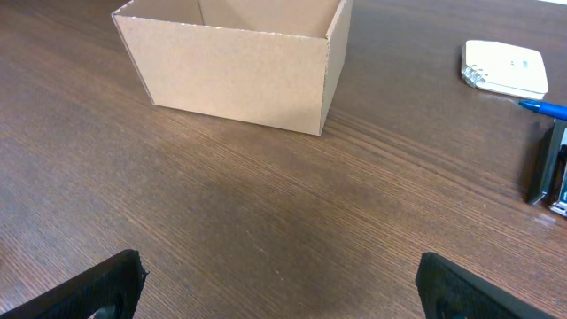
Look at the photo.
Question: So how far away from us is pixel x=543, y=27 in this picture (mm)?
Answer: It's roughly 394mm from the lens.

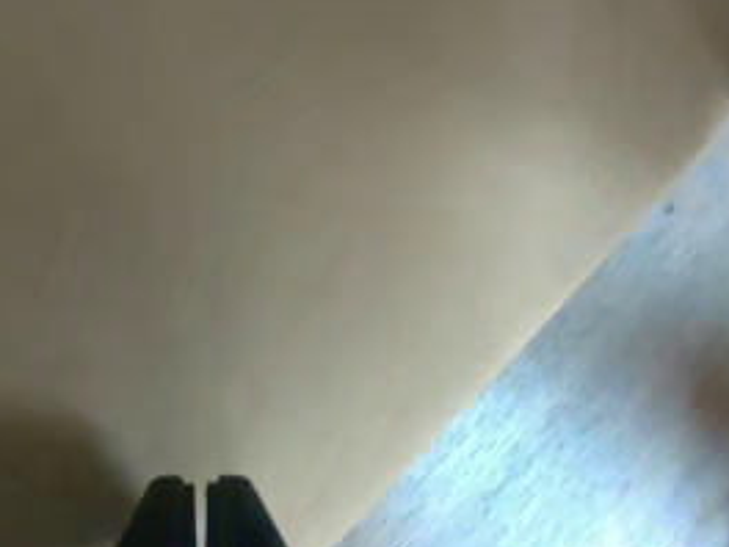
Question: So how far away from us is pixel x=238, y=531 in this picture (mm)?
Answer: It's roughly 80mm from the lens.

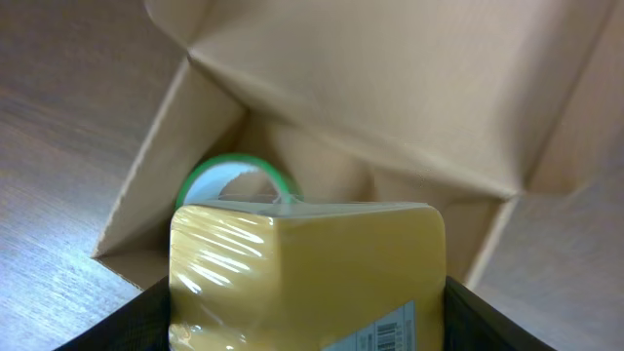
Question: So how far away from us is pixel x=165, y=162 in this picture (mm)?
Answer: It's roughly 202mm from the lens.

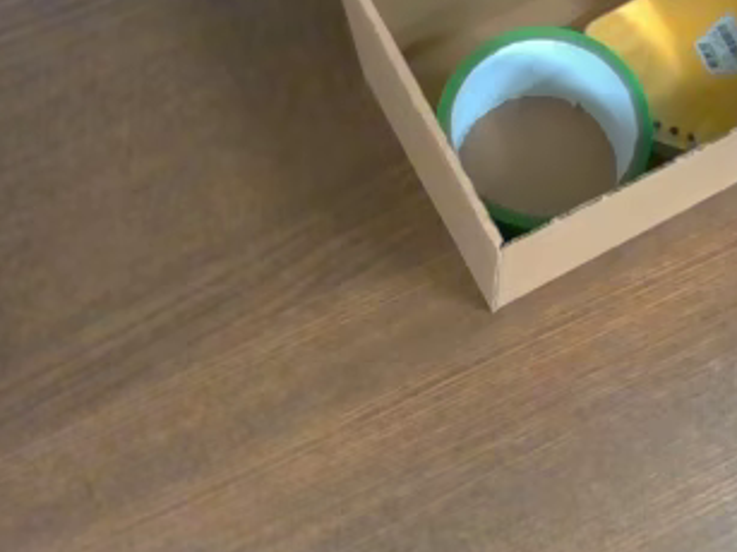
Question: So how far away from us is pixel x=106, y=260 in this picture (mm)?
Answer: It's roughly 389mm from the lens.

